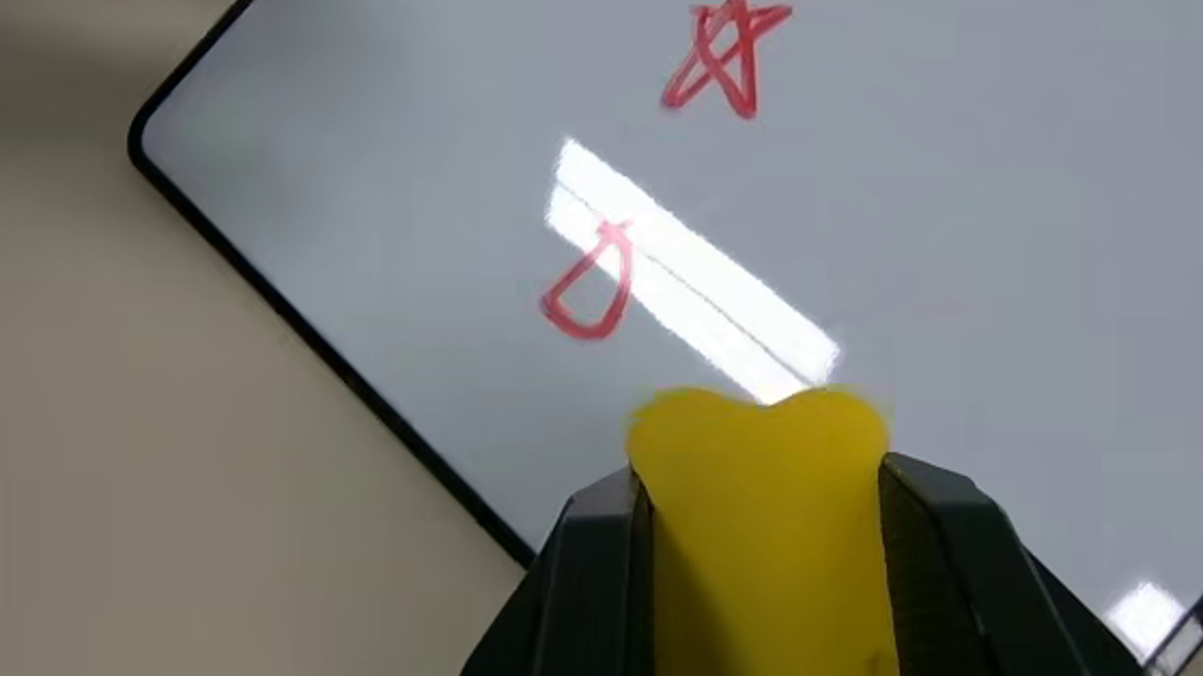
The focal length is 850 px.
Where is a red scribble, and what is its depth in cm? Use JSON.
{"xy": [610, 233], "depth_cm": 16.4}
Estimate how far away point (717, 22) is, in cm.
16.9
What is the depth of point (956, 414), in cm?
13.7
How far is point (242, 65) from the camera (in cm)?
20.1
